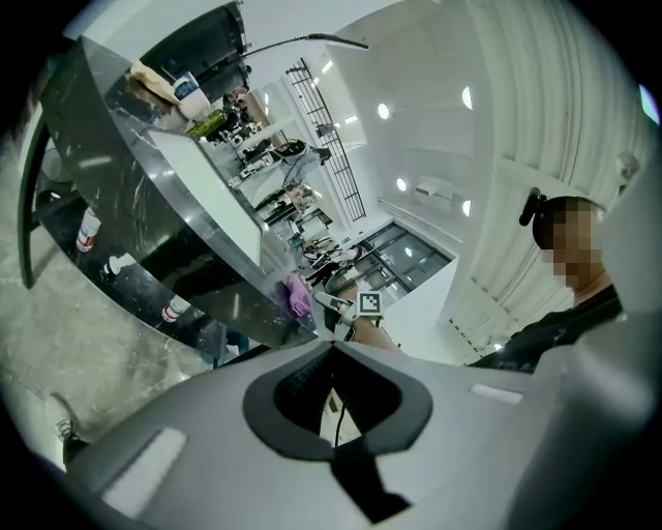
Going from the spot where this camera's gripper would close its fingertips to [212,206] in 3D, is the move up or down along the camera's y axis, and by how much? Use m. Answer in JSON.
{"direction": "up", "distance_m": 0.200}

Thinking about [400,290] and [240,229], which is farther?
[400,290]

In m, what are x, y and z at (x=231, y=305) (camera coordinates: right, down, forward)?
(-0.223, 0.090, 0.317)

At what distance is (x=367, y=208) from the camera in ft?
22.54

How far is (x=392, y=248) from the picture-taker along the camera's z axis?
5725 millimetres

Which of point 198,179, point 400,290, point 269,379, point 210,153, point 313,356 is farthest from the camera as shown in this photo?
point 400,290

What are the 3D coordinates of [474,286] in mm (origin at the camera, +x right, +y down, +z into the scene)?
(2382, 331, 2030)

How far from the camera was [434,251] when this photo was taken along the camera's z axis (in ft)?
16.10

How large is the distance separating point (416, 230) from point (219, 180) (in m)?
6.13

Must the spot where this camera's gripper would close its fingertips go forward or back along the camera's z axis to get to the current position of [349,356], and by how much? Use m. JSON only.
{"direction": "back", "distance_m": 0.026}

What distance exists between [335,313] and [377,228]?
6565 mm

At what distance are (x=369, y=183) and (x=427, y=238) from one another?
3.32 m

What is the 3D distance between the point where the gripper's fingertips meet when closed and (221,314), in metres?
0.34

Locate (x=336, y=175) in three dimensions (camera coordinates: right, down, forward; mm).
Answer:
(285, -3531, 5597)

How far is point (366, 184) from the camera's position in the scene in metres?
6.14

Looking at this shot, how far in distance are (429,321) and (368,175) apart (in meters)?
5.80

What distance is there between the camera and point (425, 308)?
3712 millimetres

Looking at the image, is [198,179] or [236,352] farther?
[236,352]

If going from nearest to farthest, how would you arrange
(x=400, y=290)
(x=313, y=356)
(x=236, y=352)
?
(x=313, y=356) → (x=236, y=352) → (x=400, y=290)

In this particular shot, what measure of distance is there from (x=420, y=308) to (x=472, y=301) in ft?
5.38

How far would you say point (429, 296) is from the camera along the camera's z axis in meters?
3.84

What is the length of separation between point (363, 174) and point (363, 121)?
2043 mm

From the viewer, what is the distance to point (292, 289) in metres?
0.49

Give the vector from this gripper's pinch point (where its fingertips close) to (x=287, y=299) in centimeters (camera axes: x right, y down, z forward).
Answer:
(-13.4, 4.7, 34.3)

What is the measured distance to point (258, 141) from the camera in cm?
384.2

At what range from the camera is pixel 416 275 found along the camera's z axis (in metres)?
4.73

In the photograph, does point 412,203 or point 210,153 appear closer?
point 210,153
